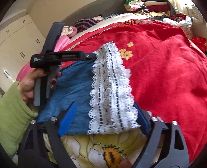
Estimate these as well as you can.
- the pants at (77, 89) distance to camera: 16.8cm
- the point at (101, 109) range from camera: 10.7cm
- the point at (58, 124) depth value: 6.3cm
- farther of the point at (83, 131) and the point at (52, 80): The point at (52, 80)
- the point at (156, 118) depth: 6.4cm
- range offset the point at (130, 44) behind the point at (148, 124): 12.5cm
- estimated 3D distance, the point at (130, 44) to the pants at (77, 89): 17.5cm
